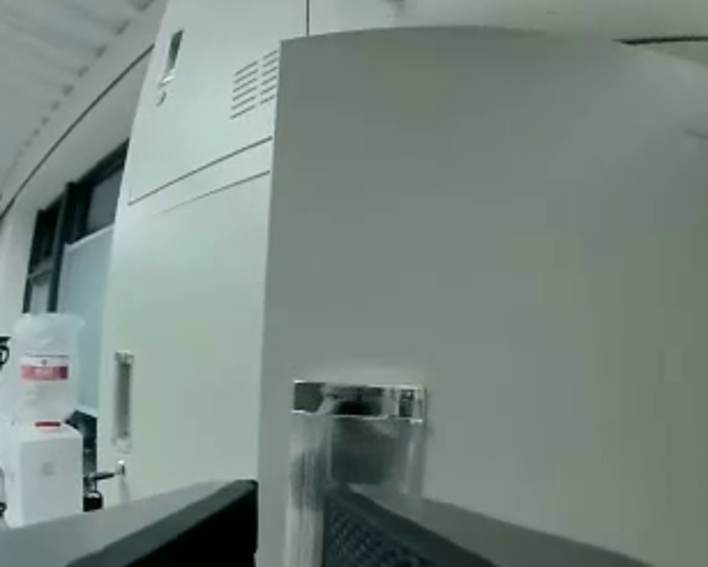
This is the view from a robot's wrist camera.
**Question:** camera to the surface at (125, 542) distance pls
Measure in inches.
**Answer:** I'd estimate 2.0 inches.

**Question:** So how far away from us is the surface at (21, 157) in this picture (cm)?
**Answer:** Its depth is about 221.1 centimetres.

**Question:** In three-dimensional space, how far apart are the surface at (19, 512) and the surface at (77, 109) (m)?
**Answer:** Somewhere around 2.265 metres.

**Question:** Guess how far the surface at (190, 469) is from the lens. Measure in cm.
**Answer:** Approximately 23.8 centimetres.

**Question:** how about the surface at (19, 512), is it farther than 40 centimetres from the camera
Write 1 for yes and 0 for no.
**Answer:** 1

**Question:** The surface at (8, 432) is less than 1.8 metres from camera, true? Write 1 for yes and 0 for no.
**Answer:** 1

